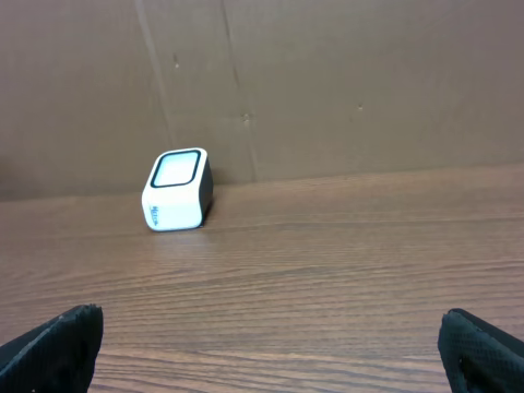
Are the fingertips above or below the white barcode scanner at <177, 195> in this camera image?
below
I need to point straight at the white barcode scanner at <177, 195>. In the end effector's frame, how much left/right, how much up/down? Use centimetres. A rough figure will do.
left by 14 centimetres / down by 14 centimetres
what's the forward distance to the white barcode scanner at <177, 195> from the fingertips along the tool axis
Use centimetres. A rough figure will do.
around 39 centimetres
